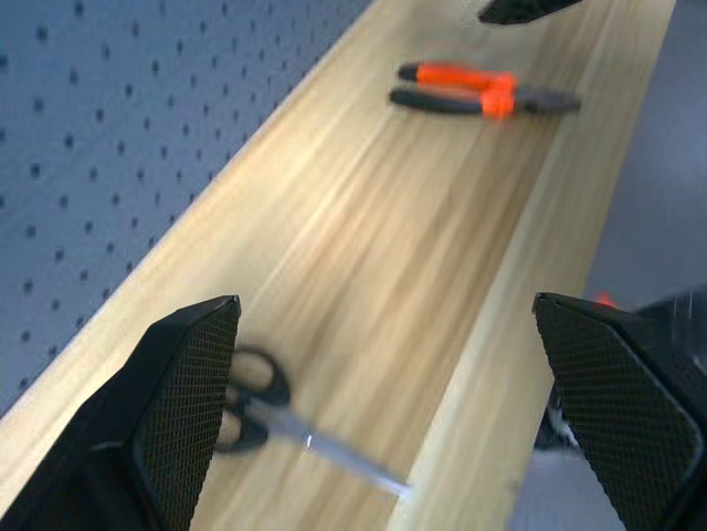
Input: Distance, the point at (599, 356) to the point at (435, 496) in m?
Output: The actual distance between the point at (599, 356) and the point at (435, 496) is close to 0.199 m.
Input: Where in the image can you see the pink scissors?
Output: I'd need a view that shows the pink scissors, and this one doesn't.
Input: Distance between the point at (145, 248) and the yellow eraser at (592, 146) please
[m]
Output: I can't spot any yellow eraser.
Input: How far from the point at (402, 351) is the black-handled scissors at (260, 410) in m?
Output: Measured point to point, the black-handled scissors at (260, 410) and the point at (402, 351) are 0.097 m apart.
